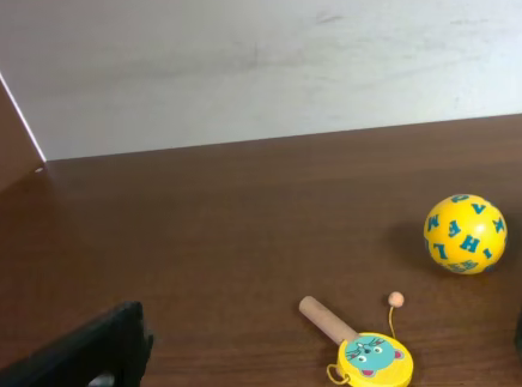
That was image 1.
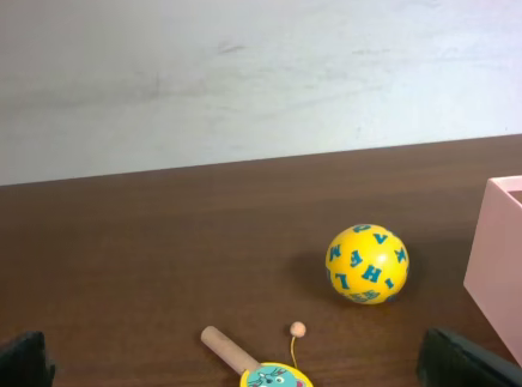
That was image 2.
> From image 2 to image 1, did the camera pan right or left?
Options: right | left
left
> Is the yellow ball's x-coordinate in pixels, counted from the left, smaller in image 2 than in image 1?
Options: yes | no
yes
